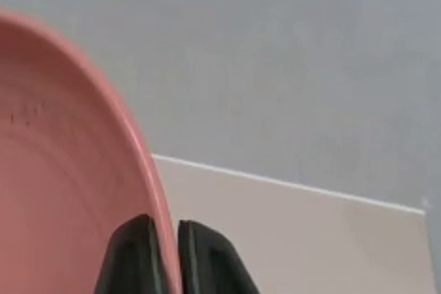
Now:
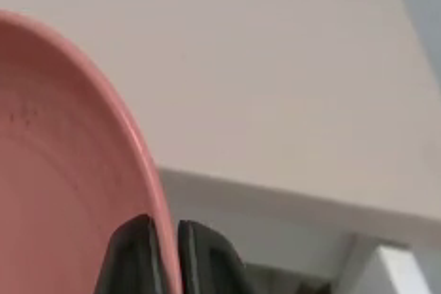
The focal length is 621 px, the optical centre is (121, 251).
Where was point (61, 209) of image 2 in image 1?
moved
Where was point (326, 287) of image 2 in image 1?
out of view
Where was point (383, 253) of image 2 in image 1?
out of view
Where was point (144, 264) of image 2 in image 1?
on the gripper
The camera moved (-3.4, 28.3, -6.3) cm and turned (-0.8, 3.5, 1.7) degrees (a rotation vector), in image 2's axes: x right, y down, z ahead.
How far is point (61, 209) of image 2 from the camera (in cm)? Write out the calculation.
In image 1: it moved, so can't triangulate
Depth ≈ 14.6 cm
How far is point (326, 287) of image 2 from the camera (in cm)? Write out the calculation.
In image 1: out of view, so can't triangulate
Depth ≈ 38.8 cm
